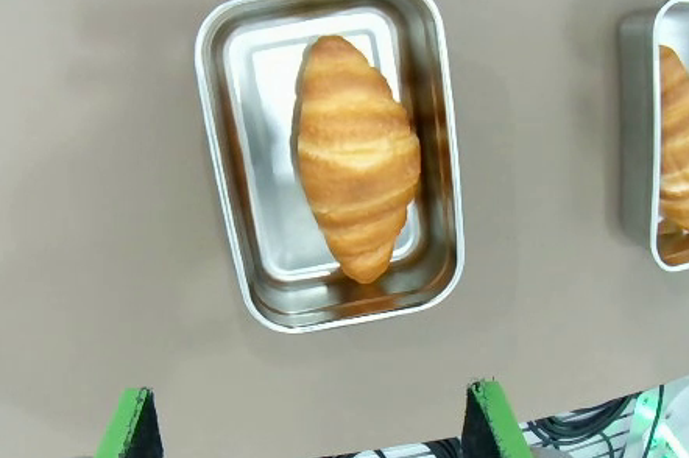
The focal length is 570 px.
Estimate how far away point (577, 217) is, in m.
0.369
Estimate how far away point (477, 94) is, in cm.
33.5
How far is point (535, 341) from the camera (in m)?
0.401
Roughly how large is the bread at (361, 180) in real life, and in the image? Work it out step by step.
Real size ≈ 14.2 cm
Opposite edges: (347, 40), (371, 280)
Size in the image = sqrt((371 - 347)^2 + (280 - 40)^2) = 241 px
